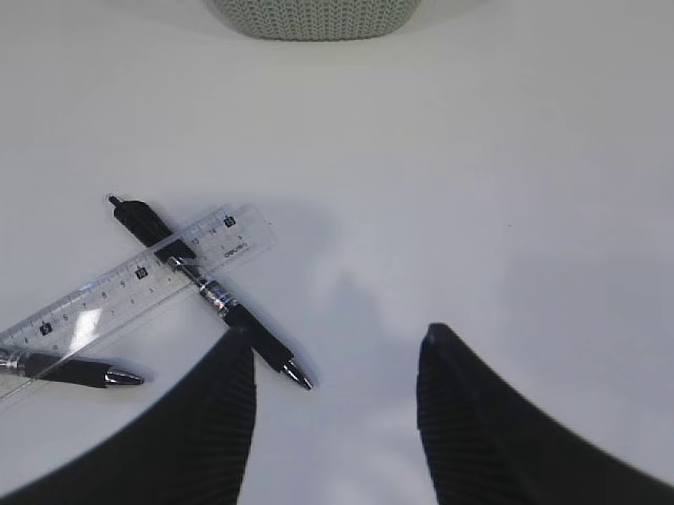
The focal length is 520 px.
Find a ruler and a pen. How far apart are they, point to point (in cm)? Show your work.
Ruler: at (228, 237), depth ~ 26.6 cm
Pen: at (17, 362), depth ~ 24.3 cm
Difference in the image plane ~ 11.0 cm
Depth difference = 26.6 - 24.3 = 2.3 cm
Straight-line distance = sqrt(difference in the image plane**2 + depth difference**2) = sqrt(11.0**2 + 2.3**2) = 11.2 cm
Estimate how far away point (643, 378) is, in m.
0.248
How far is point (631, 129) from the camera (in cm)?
29.9
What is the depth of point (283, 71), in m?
0.315
